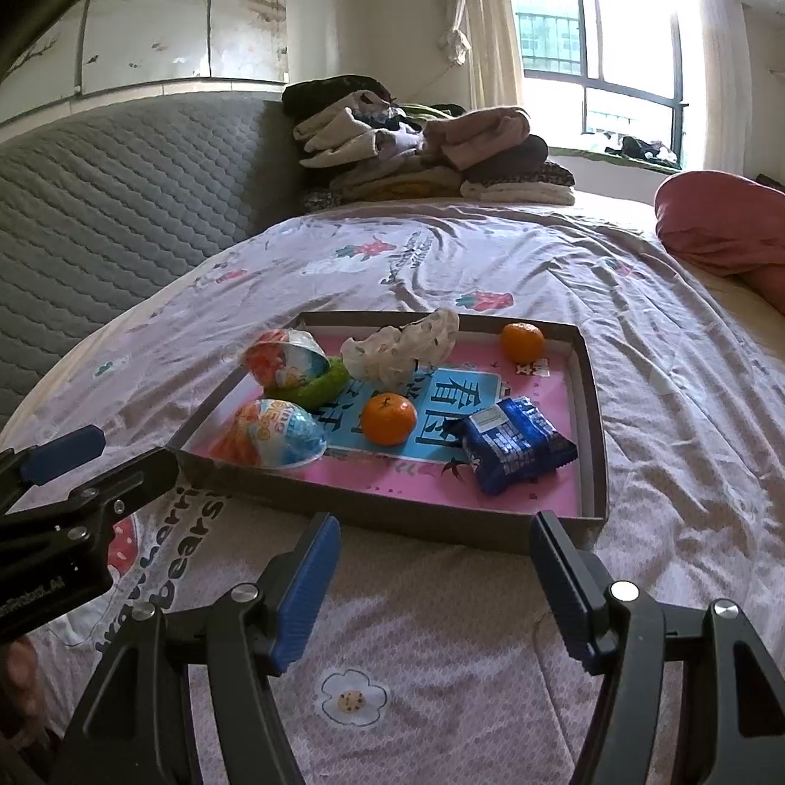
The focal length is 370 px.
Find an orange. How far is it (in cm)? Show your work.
Pixel: (388, 418)
Edges: (371, 441), (403, 396)
Size in pixels = √((403 − 371)² + (441 − 396)²) = 55 px
Physical size ≈ 3.7 cm
Depth = focal length × physical size / size in pixels = 370 × 3.7 / 55 = 24.9 cm
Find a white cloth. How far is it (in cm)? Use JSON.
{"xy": [499, 192], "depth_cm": 99.9}
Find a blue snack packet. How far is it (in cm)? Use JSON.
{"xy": [509, 442], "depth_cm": 21.9}
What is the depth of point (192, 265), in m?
0.755
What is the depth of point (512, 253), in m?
0.561
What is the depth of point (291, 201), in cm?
108.6
